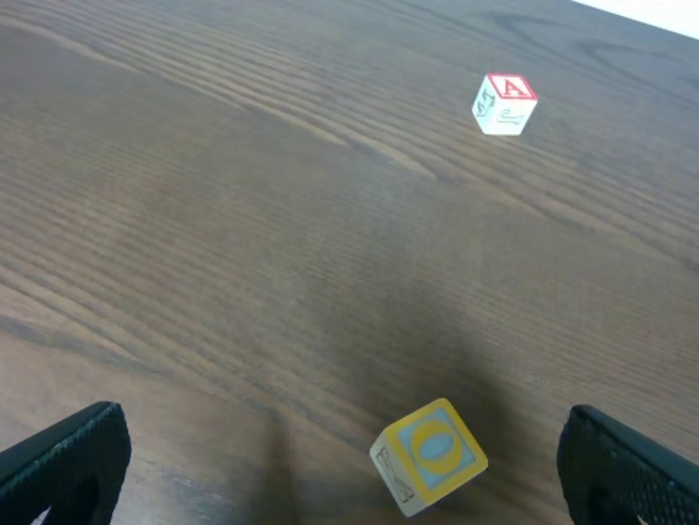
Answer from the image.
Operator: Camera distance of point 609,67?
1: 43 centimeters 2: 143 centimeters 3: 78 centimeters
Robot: 1
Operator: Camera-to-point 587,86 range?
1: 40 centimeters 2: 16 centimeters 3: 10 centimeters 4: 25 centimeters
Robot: 1
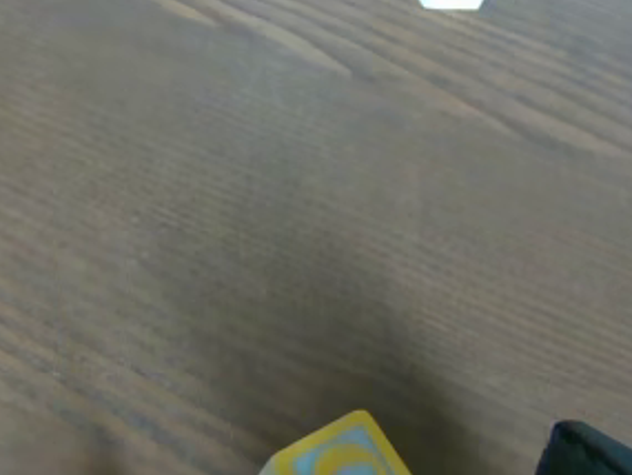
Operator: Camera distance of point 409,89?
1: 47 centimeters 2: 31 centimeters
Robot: 2
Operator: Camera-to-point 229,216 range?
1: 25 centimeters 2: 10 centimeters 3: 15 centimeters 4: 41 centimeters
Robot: 1
